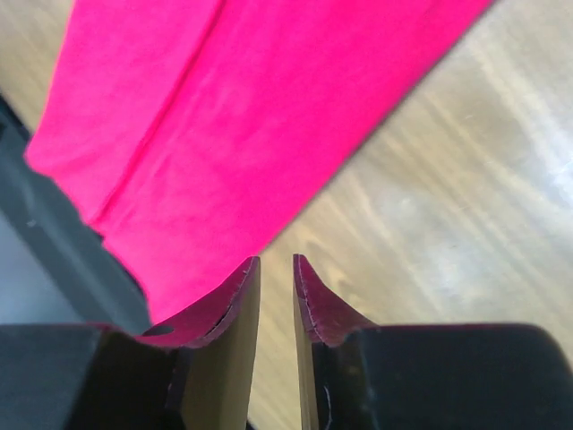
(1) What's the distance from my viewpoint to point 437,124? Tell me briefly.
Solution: 18.9 centimetres from the camera.
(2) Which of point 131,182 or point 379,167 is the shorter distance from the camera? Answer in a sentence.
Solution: That would be point 379,167.
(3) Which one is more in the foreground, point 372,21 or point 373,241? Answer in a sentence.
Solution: Point 372,21 is in front.
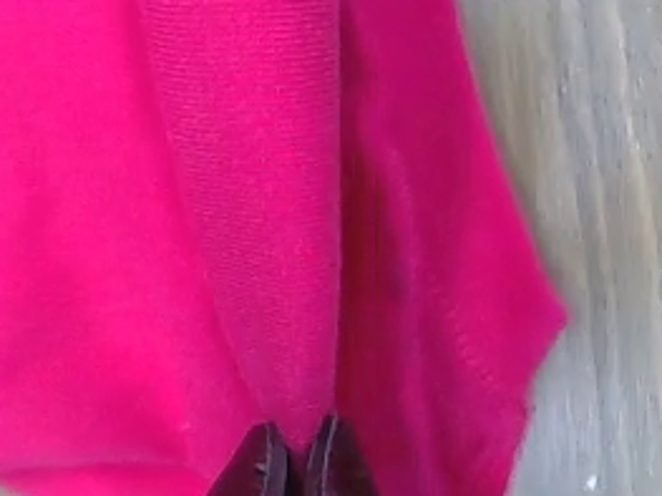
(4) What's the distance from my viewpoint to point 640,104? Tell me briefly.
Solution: 16.7 centimetres from the camera.
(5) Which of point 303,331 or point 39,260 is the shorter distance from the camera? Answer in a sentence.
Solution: That would be point 303,331.
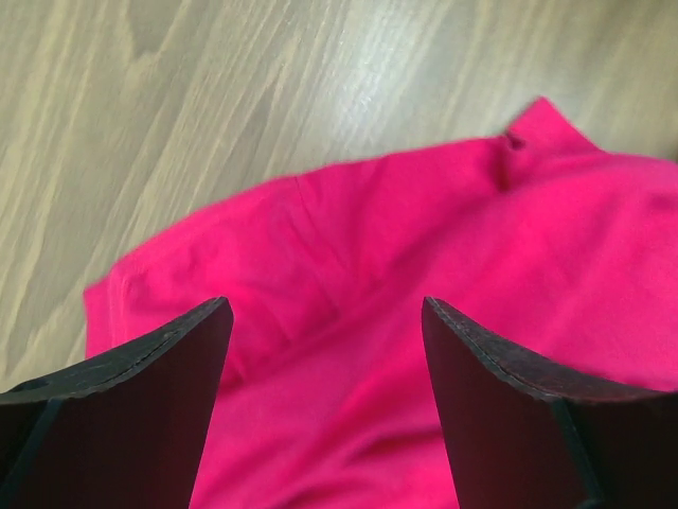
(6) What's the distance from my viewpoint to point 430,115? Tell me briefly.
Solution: 21.9 centimetres from the camera.
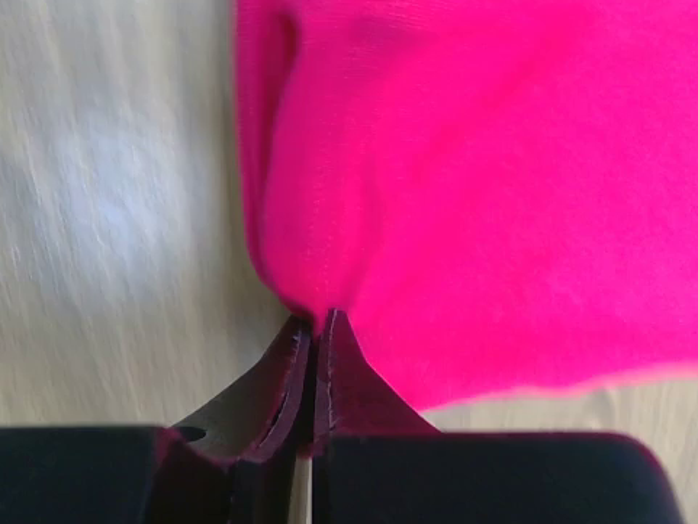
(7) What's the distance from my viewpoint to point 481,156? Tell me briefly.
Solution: 14.9 centimetres from the camera.
